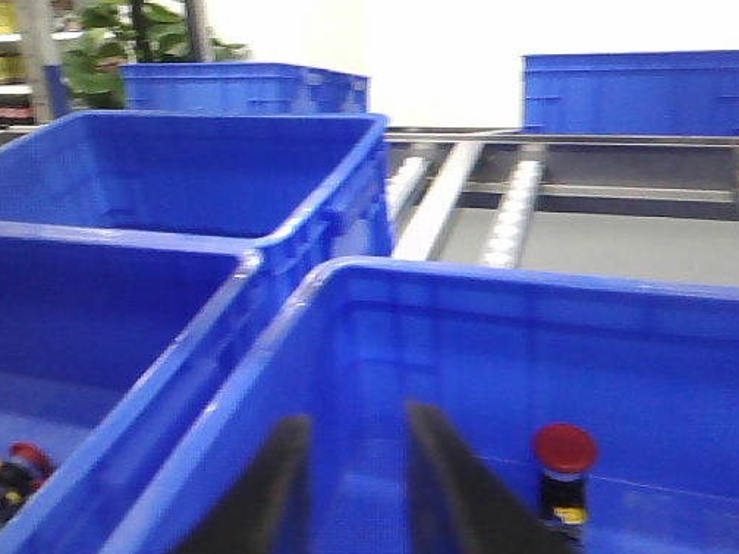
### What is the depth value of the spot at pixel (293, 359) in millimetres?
I'd say 438mm.

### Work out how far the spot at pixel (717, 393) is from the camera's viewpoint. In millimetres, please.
Looks like 446mm.

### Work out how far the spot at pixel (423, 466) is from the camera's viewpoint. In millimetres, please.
It's about 106mm away.

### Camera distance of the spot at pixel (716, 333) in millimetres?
Approximately 428mm.

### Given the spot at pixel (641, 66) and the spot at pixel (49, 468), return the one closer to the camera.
The spot at pixel (49, 468), by the look of it.

